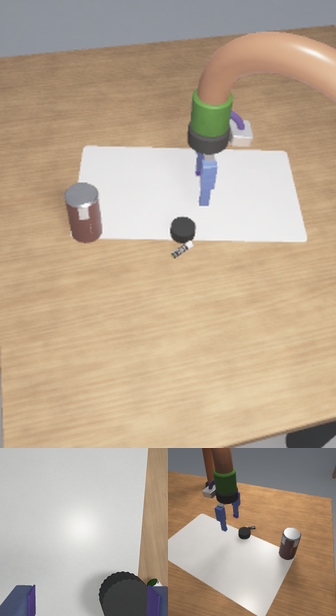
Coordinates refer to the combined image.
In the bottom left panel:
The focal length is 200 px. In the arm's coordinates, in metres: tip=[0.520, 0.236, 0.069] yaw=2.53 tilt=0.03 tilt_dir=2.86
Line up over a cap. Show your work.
Cap: at (123, 595)
Where the gripper would land: (83, 562)
Gap right in the picture ≈ 0.039 m
Gap up in the picture ≈ -0.026 m
Picture right, in the arm's axes = (cos(yaw), sin(yaw)) = (cos(2.53), sin(2.53)) = (-0.819, 0.574)
Picture up, in the arm's axes = (-sin(yaw), cos(yaw)) = (-0.574, -0.819)
Move = gap right * picture right + gap up * picture up = 0.039 * (-0.819, 0.574) + (-0.026) * (-0.574, -0.819) = (-0.017, 0.044) m
New position = tip + move = (0.520, 0.236) + (-0.017, 0.044) = (0.503, 0.280) m
Length of the move = sqrt((-0.017)^2 + 0.044^2) = 0.047 m
Already lined up (within 0.02 m)? 0.047 >= 0.02, so no
